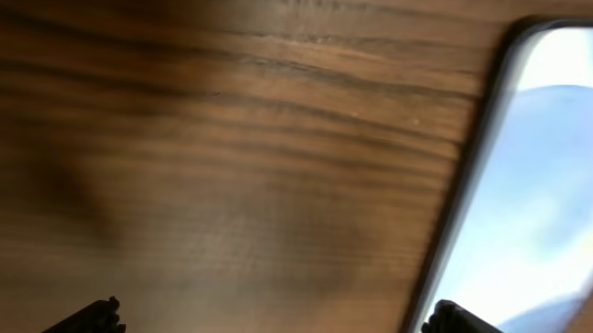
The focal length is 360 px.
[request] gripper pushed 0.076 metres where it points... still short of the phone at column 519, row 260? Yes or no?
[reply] No.
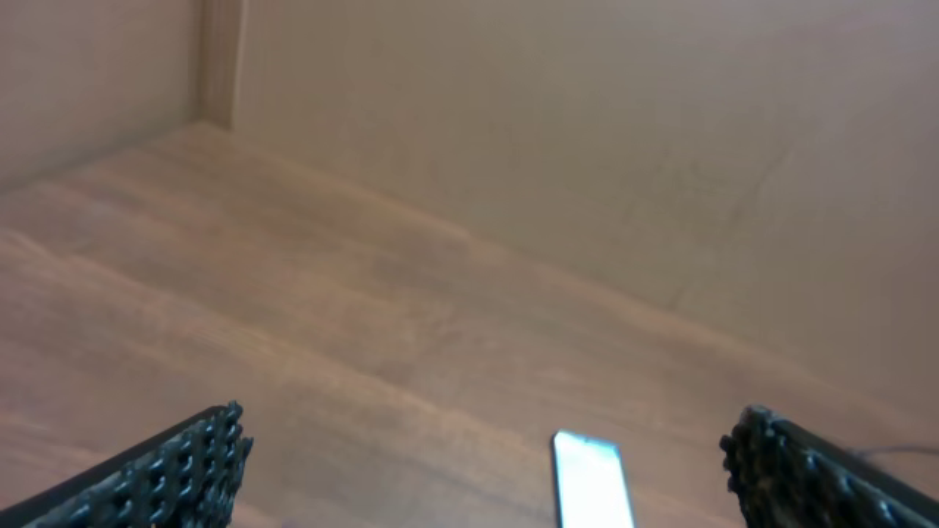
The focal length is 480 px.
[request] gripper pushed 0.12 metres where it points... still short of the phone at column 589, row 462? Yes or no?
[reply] Yes.
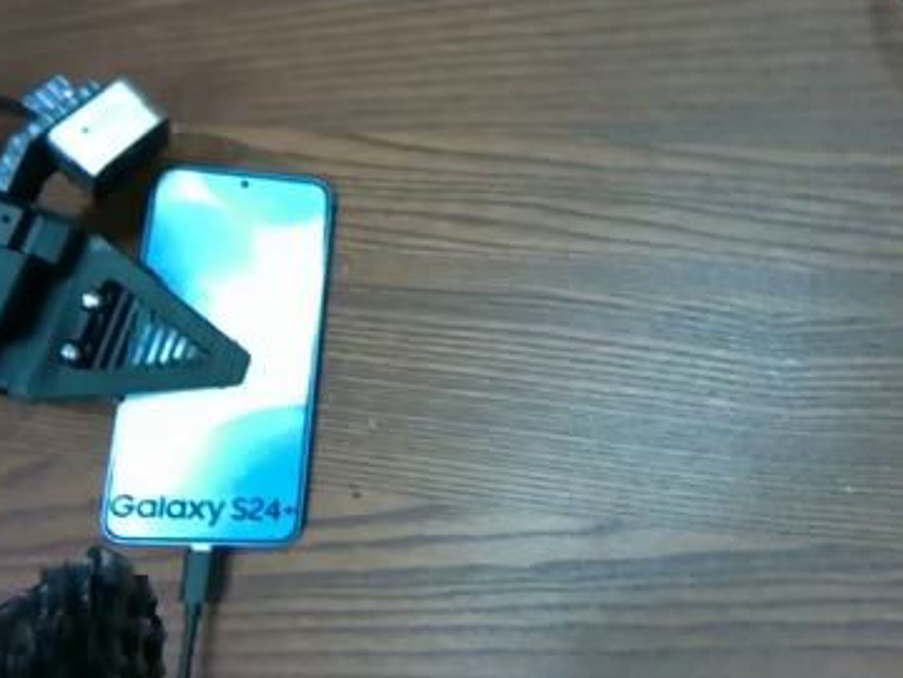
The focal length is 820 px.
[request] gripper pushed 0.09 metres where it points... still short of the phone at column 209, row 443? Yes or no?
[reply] Yes.
